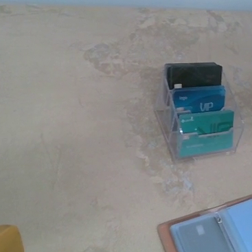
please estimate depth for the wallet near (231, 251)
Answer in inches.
Around 11.8 in.
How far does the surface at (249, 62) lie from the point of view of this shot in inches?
Around 21.1 in.
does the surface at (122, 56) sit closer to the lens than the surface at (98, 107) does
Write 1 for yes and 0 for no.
0
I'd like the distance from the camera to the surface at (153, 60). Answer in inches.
Around 19.2 in.
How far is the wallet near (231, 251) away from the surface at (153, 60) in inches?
Around 13.1 in.
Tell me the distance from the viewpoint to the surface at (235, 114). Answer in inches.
Around 17.4 in.
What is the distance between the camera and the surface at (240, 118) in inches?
Around 17.3 in.
